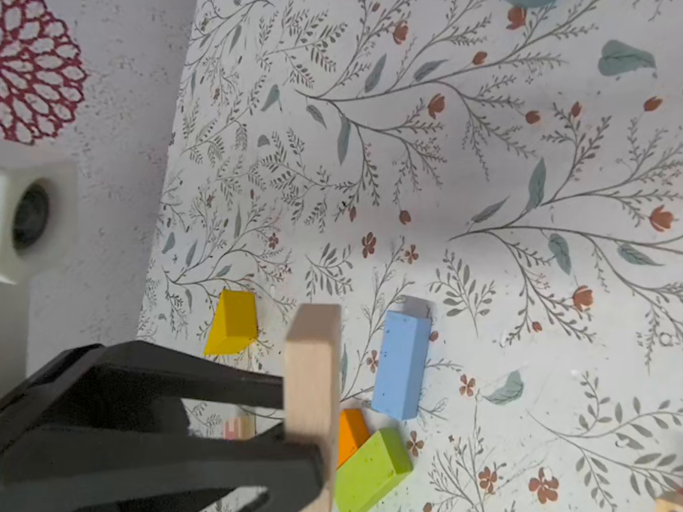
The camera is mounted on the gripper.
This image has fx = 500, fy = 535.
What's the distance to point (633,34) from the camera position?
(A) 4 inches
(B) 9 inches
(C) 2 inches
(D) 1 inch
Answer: B
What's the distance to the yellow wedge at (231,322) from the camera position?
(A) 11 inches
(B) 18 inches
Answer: B
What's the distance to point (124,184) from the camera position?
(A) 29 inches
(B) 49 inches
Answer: A
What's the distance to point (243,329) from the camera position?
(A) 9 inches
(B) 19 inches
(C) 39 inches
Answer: B
